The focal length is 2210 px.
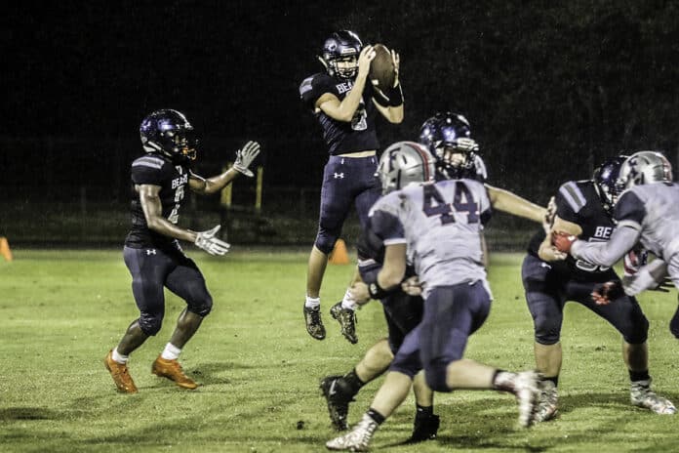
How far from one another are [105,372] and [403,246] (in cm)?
672

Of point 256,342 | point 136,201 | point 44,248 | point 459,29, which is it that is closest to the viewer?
point 136,201

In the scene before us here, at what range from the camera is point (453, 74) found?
57434 mm

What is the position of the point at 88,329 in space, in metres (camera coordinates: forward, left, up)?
(23.34, 2.65, -1.09)

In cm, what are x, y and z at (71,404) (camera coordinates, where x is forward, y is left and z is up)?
(1563, 189, -126)

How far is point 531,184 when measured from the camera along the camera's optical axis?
190 feet

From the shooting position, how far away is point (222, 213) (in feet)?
153

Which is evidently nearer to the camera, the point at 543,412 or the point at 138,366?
the point at 543,412

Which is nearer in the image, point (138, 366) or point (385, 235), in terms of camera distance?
point (385, 235)

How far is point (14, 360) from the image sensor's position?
1939 cm

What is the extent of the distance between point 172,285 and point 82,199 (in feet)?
133

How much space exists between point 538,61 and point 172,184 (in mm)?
40361

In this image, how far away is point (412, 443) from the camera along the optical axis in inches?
523

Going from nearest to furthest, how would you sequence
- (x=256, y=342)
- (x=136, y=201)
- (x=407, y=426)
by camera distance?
1. (x=407, y=426)
2. (x=136, y=201)
3. (x=256, y=342)

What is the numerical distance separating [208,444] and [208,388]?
3852 mm

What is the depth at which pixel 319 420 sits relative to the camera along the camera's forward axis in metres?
14.6

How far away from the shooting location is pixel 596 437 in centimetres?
1358

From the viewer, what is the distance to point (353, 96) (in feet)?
53.4

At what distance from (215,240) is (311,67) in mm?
52359

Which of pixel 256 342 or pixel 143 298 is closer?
pixel 143 298

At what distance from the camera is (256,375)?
18125mm

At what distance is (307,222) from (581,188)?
41556mm

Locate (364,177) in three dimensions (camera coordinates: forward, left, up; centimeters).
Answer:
(1713, -19, 38)
